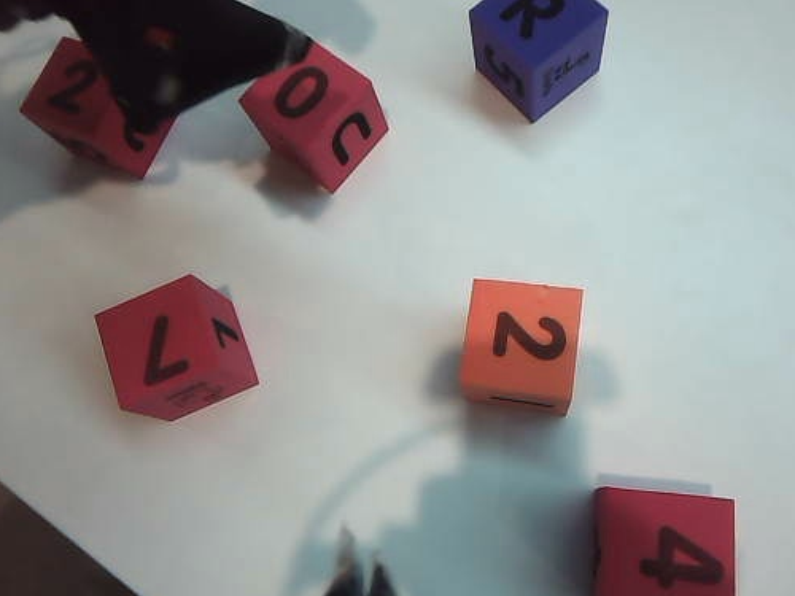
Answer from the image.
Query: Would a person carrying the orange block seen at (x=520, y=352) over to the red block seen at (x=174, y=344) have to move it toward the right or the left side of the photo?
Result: Left
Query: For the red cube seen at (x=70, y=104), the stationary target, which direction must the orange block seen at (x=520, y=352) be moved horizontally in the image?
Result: Left
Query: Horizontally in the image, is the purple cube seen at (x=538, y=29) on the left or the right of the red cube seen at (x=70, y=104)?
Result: Right
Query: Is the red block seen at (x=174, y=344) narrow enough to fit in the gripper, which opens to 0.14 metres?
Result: Yes
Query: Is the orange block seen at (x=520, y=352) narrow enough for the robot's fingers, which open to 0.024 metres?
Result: No
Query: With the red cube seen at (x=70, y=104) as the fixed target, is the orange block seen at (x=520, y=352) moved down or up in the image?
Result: Up
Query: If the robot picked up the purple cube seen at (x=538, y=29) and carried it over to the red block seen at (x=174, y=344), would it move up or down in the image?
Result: Down
